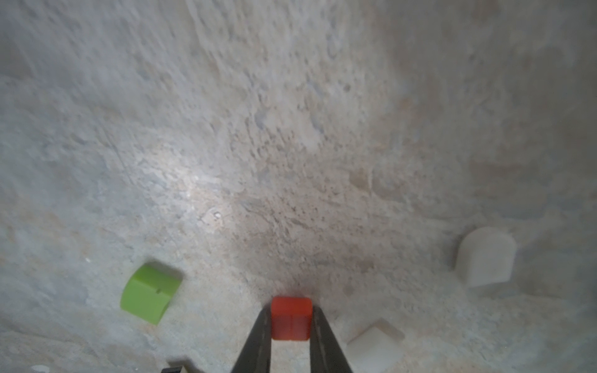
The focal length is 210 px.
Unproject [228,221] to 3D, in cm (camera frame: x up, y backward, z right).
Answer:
(-0.9, -7.8, -2.3)

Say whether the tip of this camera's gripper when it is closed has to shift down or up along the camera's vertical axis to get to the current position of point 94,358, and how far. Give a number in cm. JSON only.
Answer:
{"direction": "down", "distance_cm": 2.8}

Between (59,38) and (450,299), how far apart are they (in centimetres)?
16.1

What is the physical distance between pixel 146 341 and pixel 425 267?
0.133 meters

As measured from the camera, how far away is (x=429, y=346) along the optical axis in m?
0.103

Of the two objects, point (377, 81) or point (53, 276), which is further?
point (53, 276)

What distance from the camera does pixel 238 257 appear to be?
0.084 metres

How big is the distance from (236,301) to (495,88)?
0.114 metres

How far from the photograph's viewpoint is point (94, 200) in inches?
2.96

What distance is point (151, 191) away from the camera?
0.074 m

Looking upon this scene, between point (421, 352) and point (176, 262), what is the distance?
12.4 cm

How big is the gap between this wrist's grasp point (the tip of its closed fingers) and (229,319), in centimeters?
2.9

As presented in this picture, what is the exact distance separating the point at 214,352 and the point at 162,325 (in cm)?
2.8

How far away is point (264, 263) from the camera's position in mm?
84

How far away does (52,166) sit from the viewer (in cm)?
7.1

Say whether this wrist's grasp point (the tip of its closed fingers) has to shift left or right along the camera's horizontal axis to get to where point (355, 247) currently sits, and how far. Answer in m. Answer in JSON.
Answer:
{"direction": "right", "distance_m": 0.025}

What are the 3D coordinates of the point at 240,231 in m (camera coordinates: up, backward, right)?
(-0.012, -0.079, -0.019)

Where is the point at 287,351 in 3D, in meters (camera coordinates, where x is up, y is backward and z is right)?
(-0.071, -0.103, -0.001)

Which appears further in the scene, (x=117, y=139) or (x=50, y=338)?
(x=50, y=338)

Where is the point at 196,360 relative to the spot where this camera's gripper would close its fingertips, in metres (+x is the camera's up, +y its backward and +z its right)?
(-0.028, -0.013, -0.049)

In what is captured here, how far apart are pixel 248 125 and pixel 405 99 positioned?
0.158 feet

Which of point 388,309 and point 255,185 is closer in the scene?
point 255,185

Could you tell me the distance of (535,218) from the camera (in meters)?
0.076

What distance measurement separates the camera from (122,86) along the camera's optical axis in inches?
2.43

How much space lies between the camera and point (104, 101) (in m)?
0.063
